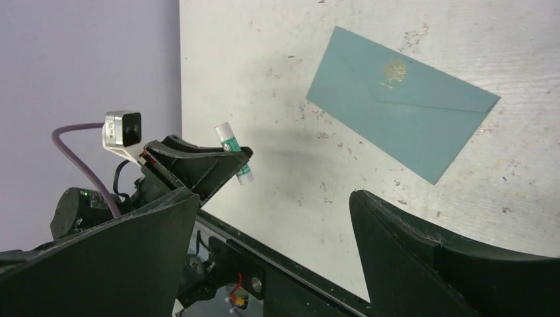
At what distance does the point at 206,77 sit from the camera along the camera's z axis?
0.653 metres

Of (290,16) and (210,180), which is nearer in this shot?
(210,180)

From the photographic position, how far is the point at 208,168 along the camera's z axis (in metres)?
0.347

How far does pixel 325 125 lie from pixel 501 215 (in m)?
0.235

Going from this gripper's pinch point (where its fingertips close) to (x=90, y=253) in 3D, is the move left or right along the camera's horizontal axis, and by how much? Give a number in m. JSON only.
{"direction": "left", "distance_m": 0.041}

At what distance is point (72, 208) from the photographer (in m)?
0.317

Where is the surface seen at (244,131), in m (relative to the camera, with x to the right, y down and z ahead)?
(-0.067, -0.054, 0.573)

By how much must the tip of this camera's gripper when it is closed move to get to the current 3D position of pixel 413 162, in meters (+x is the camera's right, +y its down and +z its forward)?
(0.163, -0.013, 0.189)

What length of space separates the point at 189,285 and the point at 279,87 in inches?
15.44

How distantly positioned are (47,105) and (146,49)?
0.255m

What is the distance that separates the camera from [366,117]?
37.7cm

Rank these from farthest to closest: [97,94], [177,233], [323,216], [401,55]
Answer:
[97,94] > [323,216] > [401,55] > [177,233]

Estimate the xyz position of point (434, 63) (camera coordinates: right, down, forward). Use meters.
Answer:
(0.172, -0.104, 0.313)

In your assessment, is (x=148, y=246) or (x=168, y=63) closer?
(x=148, y=246)

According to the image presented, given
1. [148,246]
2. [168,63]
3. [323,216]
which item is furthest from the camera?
[168,63]

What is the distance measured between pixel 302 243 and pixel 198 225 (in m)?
0.359

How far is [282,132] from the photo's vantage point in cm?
49.4

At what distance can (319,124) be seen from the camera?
0.436m

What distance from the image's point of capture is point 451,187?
12.31 inches

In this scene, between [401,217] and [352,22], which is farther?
[352,22]

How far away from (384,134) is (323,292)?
278 mm

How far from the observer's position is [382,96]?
1.173 ft

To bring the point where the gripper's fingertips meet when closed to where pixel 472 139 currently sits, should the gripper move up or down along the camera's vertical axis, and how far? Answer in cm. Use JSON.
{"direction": "up", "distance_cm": 3.7}

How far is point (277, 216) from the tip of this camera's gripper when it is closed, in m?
0.387

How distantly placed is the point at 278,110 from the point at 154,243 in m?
0.415

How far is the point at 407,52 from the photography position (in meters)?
0.332

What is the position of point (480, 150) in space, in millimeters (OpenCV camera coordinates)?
(207, -8, 290)
